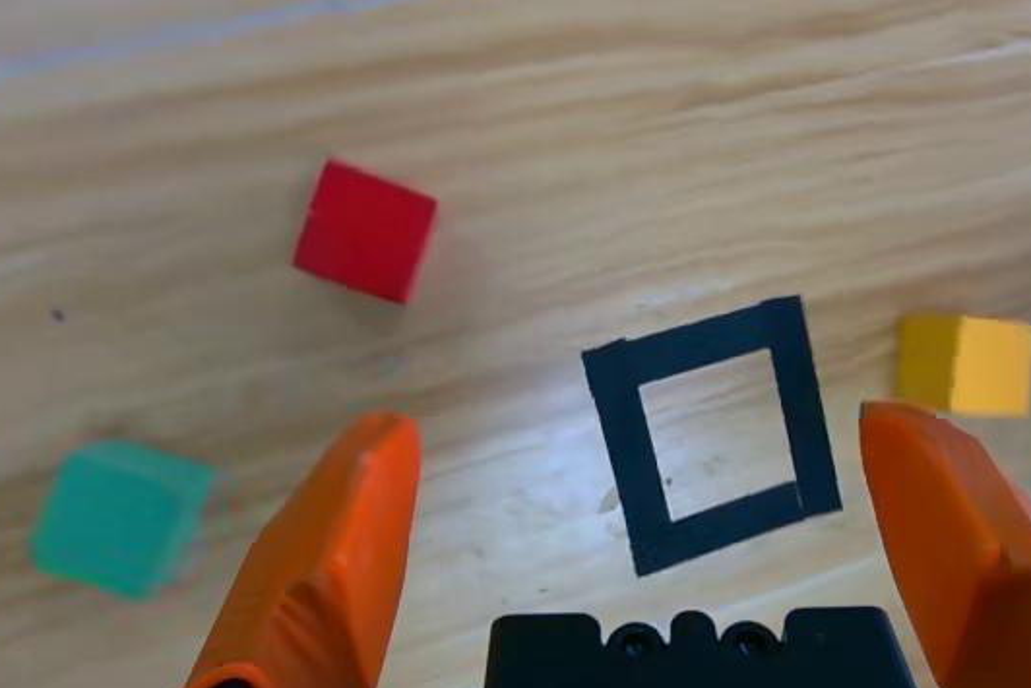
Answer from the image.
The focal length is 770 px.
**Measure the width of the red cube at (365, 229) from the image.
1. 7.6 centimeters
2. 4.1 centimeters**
2

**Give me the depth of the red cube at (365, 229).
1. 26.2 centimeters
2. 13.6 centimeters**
1

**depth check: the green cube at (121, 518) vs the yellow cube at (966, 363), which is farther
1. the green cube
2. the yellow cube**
2

